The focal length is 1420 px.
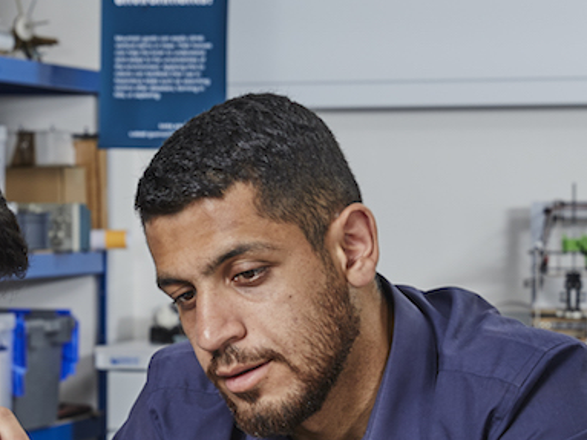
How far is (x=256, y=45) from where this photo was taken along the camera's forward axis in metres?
5.51

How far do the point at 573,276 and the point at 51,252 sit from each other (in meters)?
1.83

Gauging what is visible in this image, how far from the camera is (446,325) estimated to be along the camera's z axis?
63.5 inches

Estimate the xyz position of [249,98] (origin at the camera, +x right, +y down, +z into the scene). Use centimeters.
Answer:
(-5, -13, 154)

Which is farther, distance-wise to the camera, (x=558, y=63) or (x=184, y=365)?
(x=558, y=63)

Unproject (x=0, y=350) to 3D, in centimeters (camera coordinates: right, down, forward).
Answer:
(-86, 38, 410)

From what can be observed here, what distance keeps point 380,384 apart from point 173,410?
0.84 ft

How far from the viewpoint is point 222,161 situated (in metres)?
1.46

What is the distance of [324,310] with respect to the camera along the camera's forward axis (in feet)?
4.92

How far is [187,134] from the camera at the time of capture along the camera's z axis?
149 centimetres

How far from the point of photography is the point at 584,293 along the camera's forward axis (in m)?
5.30

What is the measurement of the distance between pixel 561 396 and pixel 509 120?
4131 mm

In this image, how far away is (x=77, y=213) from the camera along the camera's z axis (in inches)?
183

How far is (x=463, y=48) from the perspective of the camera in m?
5.39

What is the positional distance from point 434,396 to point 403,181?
412 cm

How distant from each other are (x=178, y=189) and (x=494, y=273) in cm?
422

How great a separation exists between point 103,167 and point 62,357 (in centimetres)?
82

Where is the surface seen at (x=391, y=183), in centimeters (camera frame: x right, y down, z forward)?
(37, -14, 564)

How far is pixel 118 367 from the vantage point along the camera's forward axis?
4661 mm
